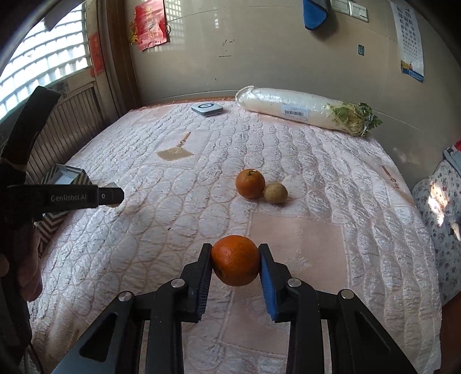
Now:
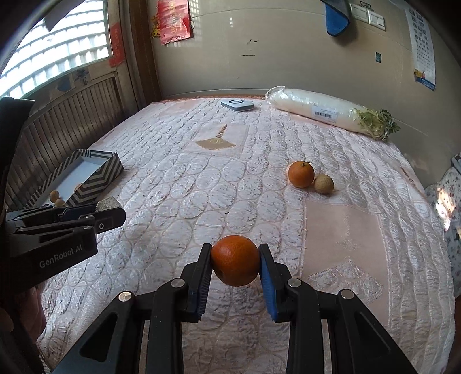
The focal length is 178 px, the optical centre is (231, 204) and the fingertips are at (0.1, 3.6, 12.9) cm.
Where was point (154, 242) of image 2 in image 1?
[107, 257]
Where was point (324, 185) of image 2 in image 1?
[274, 196]
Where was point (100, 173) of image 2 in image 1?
[71, 190]
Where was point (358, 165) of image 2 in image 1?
[327, 167]
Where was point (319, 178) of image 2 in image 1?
[269, 187]
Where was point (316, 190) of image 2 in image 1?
[267, 201]
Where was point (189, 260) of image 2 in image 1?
[132, 275]
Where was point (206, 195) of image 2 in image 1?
[153, 211]
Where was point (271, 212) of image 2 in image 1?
[212, 227]
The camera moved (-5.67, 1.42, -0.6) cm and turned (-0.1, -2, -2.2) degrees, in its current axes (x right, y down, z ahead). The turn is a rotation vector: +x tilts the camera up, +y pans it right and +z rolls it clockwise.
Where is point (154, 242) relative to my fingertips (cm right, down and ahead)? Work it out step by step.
Same point in image 1: (107, 257)
Lens distortion: too large to triangulate
Depth by eye ~ 16.8 cm
Right of the camera ~ -7.9 cm
Down from the camera ~ 4.0 cm
From the fingertips = (right, down, depth) - fingertips = (-7.9, 4.0, 16.8) - (0.1, 3.6, 12.9) = (-8.0, 0.4, 3.9) cm
Between the fingers? no
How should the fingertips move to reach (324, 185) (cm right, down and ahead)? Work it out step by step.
Same point in image 1: (274, 196)
Lens distortion: too large to triangulate
Depth by eye ~ 18.6 cm
Right of the camera ~ 10.8 cm
Down from the camera ~ -2.2 cm
From the fingertips = (right, down, depth) - fingertips = (10.8, -2.2, 18.6) - (0.1, 3.6, 12.9) = (10.7, -5.8, 5.7) cm
Between the fingers? no
